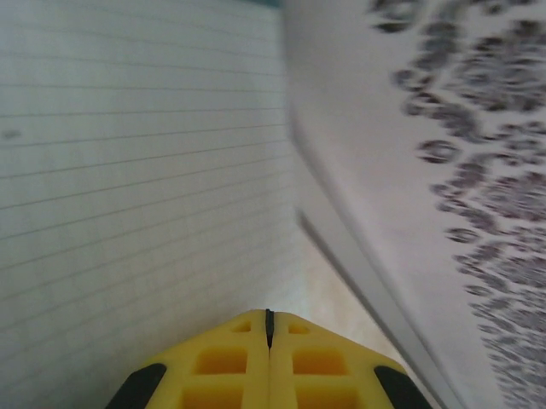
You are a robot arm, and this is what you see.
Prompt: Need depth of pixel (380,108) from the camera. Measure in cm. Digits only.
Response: 12.6

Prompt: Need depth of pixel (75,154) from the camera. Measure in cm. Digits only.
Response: 7.1

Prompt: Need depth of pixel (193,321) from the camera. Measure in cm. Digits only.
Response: 9.3

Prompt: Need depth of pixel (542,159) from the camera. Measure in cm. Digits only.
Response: 11.5

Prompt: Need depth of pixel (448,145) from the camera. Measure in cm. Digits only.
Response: 12.6

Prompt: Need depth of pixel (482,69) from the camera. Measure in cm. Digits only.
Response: 10.0

